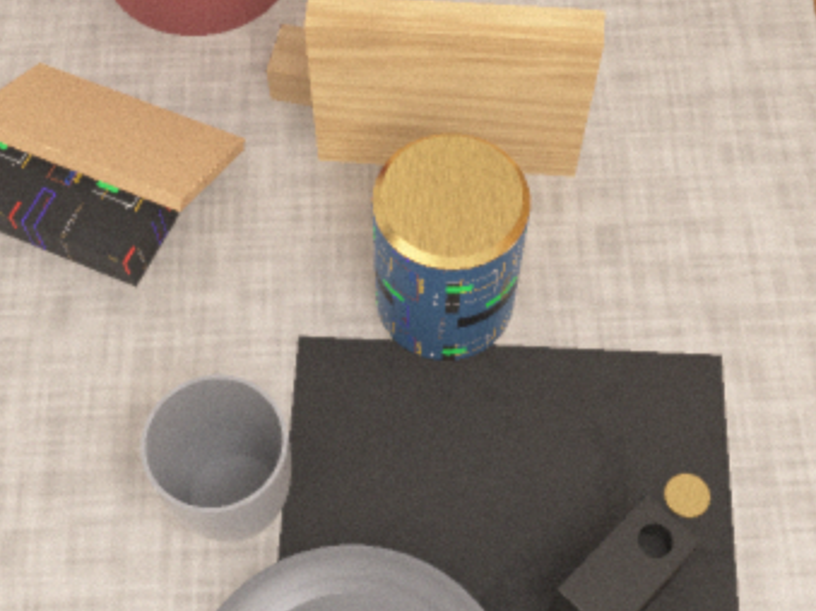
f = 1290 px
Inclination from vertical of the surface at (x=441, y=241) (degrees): 90
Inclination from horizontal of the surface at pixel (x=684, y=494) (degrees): 0
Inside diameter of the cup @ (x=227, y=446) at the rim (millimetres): 61
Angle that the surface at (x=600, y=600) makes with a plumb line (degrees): 90
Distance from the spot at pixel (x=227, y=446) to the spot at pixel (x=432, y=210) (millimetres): 161
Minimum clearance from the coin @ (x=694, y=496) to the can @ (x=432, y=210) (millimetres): 114
